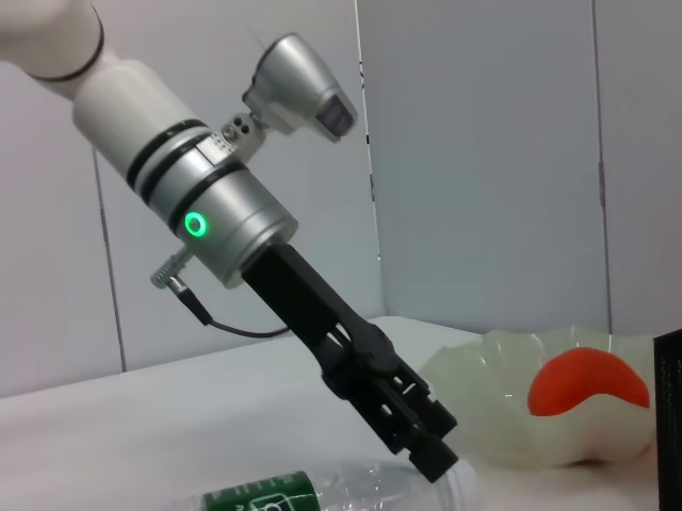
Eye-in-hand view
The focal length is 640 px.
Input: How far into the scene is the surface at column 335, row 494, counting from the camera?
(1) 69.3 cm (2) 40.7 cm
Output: 2
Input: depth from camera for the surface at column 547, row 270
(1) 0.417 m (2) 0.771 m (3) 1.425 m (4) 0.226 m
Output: 2
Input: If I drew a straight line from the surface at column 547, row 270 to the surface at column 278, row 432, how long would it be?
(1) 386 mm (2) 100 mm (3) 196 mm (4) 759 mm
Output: 1
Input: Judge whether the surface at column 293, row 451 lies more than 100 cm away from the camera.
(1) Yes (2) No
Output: 2
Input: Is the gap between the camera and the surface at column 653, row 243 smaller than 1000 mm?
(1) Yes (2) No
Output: 1
